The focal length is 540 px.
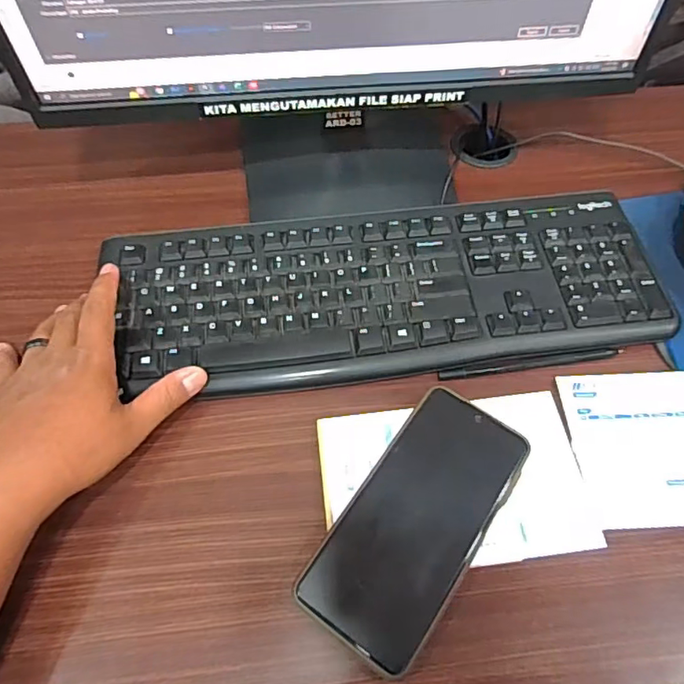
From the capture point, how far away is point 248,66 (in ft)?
1.39

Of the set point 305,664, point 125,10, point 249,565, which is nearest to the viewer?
point 305,664

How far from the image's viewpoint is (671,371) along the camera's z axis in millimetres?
400

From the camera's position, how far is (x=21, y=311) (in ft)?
1.46

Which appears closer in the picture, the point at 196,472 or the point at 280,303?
the point at 196,472

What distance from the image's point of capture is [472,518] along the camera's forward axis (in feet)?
1.08

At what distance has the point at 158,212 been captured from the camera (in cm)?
49.6

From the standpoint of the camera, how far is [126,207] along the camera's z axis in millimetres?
500

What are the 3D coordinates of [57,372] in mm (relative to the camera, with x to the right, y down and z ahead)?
(-180, 19, 342)

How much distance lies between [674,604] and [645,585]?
1.8 cm

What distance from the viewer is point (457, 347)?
1.279 ft

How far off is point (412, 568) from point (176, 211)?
365mm

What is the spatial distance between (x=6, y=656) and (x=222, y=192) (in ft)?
1.26

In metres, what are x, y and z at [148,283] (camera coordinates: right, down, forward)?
(-0.150, -0.046, 0.420)

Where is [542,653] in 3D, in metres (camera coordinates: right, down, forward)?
(0.114, 0.177, 0.305)

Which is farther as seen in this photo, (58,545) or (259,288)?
(259,288)

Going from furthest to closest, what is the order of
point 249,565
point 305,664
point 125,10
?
1. point 125,10
2. point 249,565
3. point 305,664

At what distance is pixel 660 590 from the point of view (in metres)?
0.32

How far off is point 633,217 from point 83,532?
507 mm

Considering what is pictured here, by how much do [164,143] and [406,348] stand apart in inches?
13.44

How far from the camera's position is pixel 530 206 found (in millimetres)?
461

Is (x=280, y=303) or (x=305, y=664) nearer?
(x=305, y=664)

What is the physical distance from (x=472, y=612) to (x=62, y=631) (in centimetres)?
23.9
